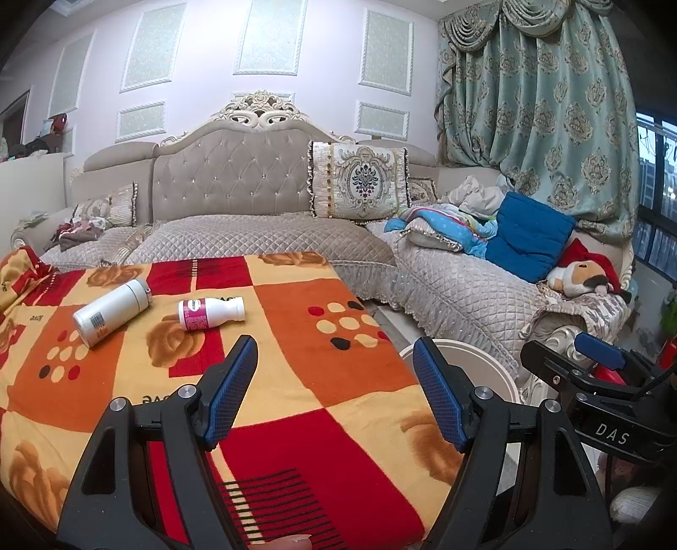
Question: does the surface at 392,145 sit closer to the lens than the surface at 395,259 does
[A] No
[B] Yes
Answer: [A]

Question: does the surface at 460,122 sit closer to the lens than the surface at 363,282 does
[A] No
[B] Yes
Answer: [A]

Question: does the surface at 435,177 sit closer to the lens than the surface at 222,83 does
[A] Yes
[B] No
Answer: [B]

Question: From this vantage point, how far off is the surface at 236,460?
[A] 1.0 ft
[B] 1.6 ft
[C] 0.7 ft
Answer: [C]

